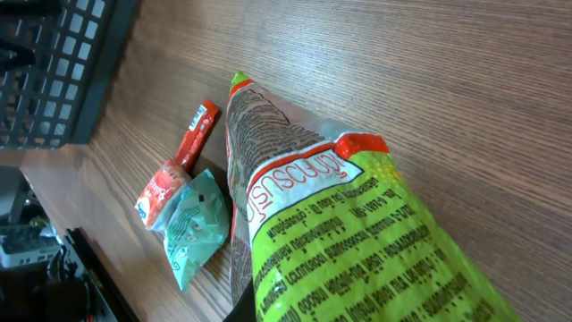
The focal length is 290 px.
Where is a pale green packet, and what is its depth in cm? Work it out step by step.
Location: (197, 228)
Edges: (176, 279), (216, 185)
Span in pixels = sqrt((216 - 176)**2 + (279 - 185)**2) = 102 px
True span ~ 11.6 cm
Depth = focal length * true span / span in pixels = 290 * 11.6 / 102 = 33.0 cm
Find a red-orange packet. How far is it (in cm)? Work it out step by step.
Location: (201, 125)
Edges: (182, 165), (213, 103)
Span in pixels = sqrt((213 - 182)**2 + (165 - 103)**2) = 69 px
True span ~ 8.9 cm
Depth = focal length * true span / span in pixels = 290 * 8.9 / 69 = 37.4 cm
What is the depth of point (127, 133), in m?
0.470
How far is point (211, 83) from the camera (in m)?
0.368
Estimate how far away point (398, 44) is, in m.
0.243
